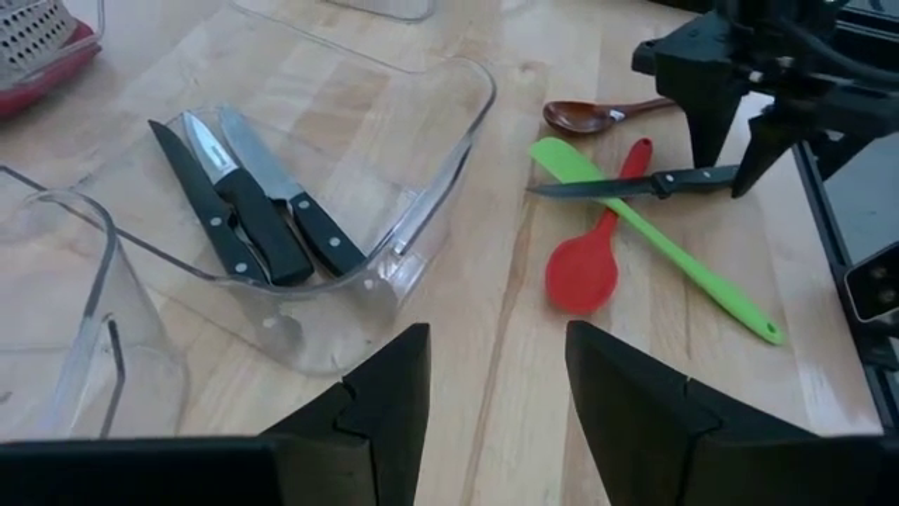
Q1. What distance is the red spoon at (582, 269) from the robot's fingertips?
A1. 17.8 centimeters.

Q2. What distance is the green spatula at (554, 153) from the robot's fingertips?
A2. 24.0 centimeters.

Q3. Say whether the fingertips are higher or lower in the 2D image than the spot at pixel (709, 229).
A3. Lower.

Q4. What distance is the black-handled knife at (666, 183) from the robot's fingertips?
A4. 26.5 centimeters.

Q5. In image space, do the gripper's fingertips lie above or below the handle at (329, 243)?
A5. Below.

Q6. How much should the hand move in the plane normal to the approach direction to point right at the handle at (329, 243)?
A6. 8.1 centimeters left, then 2.6 centimeters down.

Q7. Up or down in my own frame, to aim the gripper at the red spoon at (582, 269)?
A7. Down.

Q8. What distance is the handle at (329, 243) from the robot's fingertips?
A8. 17.3 centimeters.

